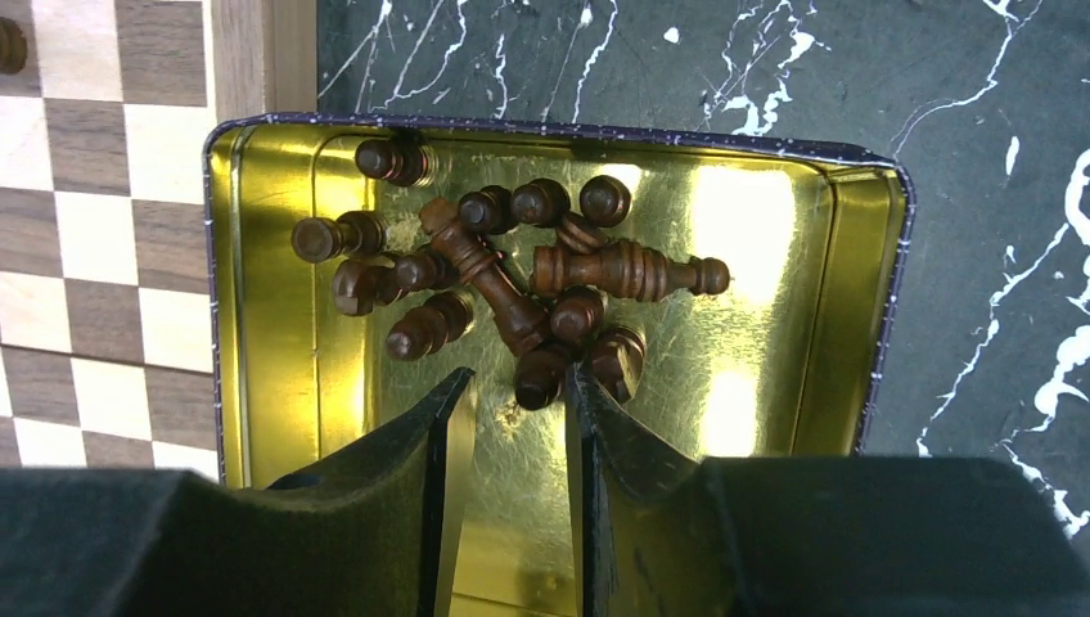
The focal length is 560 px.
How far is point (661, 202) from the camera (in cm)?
17.2
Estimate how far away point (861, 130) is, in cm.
16.2
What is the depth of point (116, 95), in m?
0.176
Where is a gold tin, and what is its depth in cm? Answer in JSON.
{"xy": [762, 372], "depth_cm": 17.7}
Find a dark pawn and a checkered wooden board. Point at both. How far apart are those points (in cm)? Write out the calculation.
Dark pawn: at (433, 324), depth ≈ 16.5 cm
Checkered wooden board: at (107, 115), depth ≈ 17.8 cm
Gap across the image ≈ 12.8 cm
Depth gap = 17.8 - 16.5 = 1.3 cm
Distance = sqrt(gap across the image^2 + depth gap^2) = sqrt(12.8^2 + 1.3^2) = 12.9 cm
